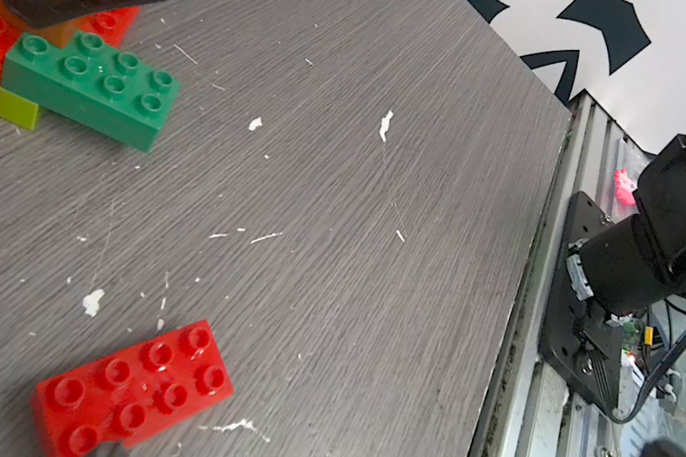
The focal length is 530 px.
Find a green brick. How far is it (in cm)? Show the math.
Position in the image: (91, 83)
Edge pixels: (72, 119), (106, 44)
Size in the image = √((106 - 72)² + (119 - 44)²) = 82 px
Actual size ≈ 3.5 cm
Distance from the camera = focal length × actual size / size in the image = 530 × 3.5 / 82 = 22.6 cm
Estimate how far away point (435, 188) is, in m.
0.405
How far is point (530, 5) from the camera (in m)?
0.672
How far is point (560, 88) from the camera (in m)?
0.707
